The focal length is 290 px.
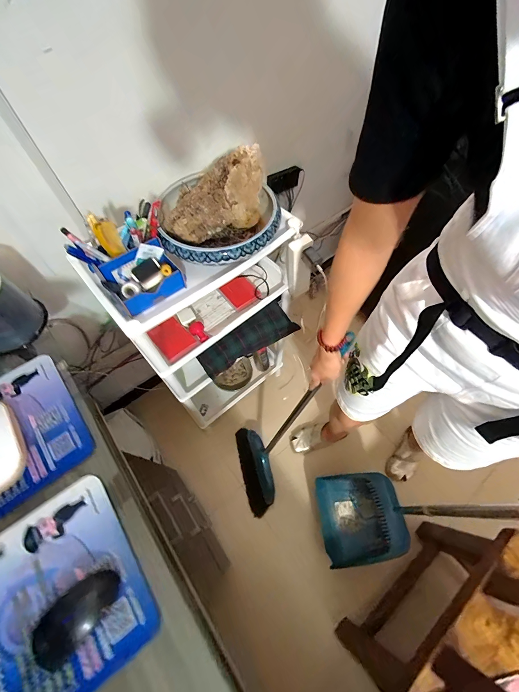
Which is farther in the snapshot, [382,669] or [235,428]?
[235,428]

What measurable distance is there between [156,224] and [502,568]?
3.295 feet

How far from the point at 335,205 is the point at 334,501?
1.219m

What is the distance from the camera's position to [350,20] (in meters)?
0.930

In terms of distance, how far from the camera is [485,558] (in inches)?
27.49

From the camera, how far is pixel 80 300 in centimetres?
82.4

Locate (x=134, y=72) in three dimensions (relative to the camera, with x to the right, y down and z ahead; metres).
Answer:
(-0.232, -0.508, 0.538)

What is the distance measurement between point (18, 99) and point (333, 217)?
1.182 m

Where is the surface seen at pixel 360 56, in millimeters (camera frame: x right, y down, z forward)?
(352, -1010, 1010)

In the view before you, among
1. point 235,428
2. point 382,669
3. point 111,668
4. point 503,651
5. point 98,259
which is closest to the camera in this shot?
point 111,668

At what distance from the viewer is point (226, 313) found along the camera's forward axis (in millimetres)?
807

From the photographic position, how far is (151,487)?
2.672 feet

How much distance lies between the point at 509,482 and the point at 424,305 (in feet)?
3.550

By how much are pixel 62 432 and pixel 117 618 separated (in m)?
0.289

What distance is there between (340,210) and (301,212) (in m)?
0.341

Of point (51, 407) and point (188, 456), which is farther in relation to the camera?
point (188, 456)

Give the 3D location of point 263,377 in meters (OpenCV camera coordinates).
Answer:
(0.019, 0.144, 1.312)

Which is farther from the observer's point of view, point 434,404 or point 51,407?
point 434,404

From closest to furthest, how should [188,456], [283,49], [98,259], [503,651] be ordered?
[98,259], [503,651], [283,49], [188,456]

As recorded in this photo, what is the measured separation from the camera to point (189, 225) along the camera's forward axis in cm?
60.2

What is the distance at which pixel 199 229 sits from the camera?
2.016 ft

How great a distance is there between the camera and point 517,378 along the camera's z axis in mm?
365

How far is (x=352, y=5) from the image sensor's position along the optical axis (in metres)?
0.912
